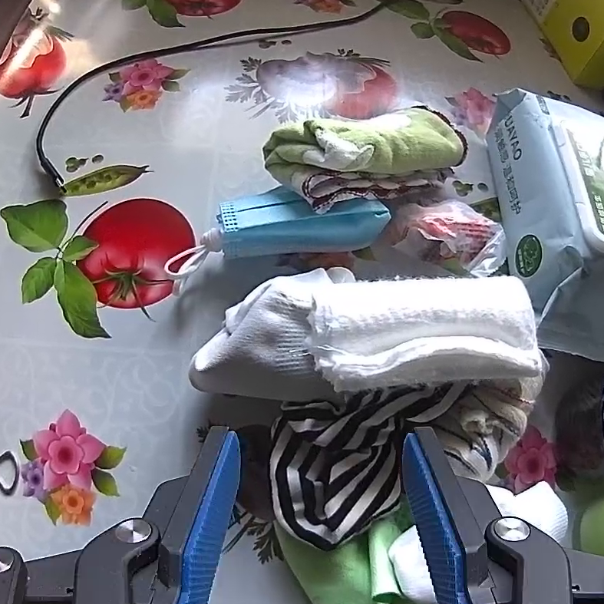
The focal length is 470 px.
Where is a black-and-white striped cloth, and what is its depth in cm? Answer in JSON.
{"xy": [336, 466], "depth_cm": 19.3}
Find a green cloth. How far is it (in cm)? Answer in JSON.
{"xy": [367, 589], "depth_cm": 18.2}
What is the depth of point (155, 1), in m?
0.318
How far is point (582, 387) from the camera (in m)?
0.239
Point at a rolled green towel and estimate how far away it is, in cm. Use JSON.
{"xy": [367, 143], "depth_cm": 21.2}
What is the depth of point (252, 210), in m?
0.228
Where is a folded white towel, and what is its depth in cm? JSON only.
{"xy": [420, 335], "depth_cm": 18.7}
